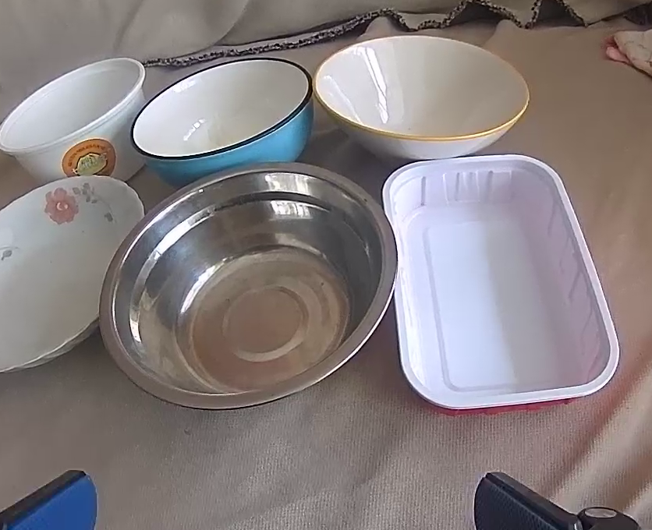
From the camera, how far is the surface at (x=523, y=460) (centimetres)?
The surface at (x=523, y=460) sits about 28.1 cm away.
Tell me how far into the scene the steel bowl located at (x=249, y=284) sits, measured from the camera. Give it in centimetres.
I'd estimate 38.0 cm.
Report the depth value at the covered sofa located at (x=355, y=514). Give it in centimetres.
It's roughly 27.8 cm from the lens.
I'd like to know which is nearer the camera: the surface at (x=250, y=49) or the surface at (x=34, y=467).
The surface at (x=34, y=467) is nearer.
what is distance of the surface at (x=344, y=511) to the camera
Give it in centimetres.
Depth: 28.0 cm.
